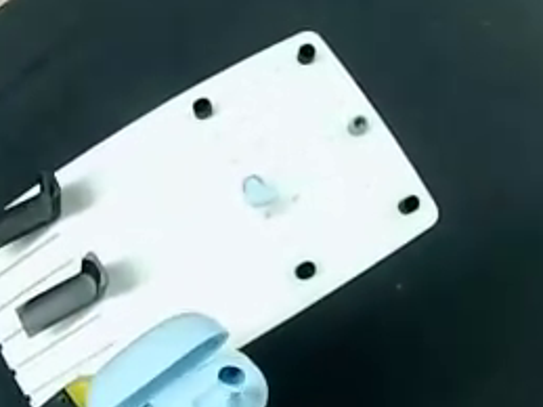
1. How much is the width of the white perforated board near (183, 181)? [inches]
My estimate is 6.2 in.
